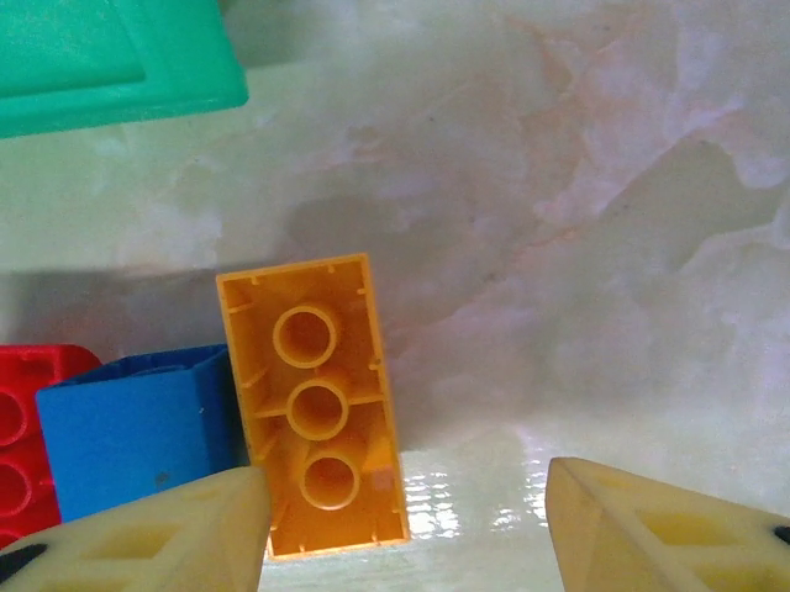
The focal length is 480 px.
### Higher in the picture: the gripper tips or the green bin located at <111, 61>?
In the picture, the green bin located at <111, 61> appears higher than the gripper tips.

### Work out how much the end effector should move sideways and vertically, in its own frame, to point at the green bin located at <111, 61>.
Shift 5.2cm left and 7.5cm up.

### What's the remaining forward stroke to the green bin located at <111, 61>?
2.3cm in the pointing direction.

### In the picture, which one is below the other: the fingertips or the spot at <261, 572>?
The spot at <261, 572> appears below the fingertips in the picture.

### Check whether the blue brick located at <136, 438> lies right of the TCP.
No.

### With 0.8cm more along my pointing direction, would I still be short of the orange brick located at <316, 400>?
Yes.

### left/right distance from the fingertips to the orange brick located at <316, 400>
Roughly 2.0cm left.

